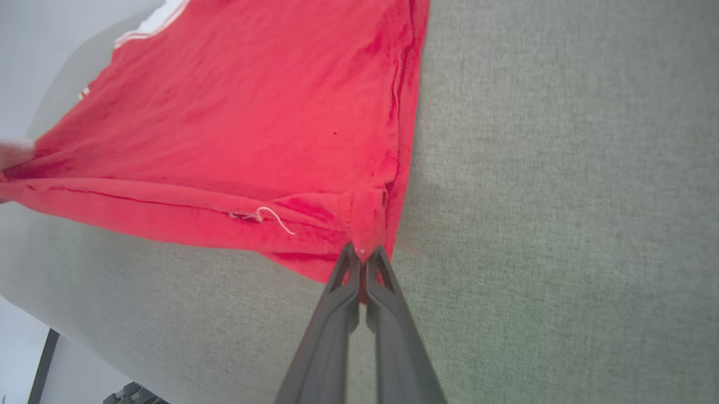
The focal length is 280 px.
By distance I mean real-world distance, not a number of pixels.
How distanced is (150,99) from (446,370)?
357 millimetres

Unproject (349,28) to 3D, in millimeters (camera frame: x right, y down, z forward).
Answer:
(-7, -134, 213)

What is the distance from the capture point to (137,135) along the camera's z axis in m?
0.27

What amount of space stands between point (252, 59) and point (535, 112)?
0.23 meters

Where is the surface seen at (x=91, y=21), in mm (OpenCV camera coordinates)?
(-645, -438, 632)

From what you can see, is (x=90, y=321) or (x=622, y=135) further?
(x=90, y=321)

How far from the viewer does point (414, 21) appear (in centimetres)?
20.3

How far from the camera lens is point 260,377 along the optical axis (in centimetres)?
18.3

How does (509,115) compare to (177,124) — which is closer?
(509,115)

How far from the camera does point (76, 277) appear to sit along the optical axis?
0.29 metres

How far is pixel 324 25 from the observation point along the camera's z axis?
225 mm

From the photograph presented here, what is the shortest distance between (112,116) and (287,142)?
0.802ft

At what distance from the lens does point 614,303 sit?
4.94 inches

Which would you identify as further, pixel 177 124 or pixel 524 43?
pixel 177 124

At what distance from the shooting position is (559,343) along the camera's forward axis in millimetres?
129

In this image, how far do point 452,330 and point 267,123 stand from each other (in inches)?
7.42

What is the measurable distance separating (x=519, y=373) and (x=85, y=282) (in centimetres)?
39.1

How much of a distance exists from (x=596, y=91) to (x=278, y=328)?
0.792 feet

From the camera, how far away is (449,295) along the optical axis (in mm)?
151

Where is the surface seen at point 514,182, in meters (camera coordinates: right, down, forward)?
(0.087, -0.011, 0.154)

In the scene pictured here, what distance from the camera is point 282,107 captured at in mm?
215
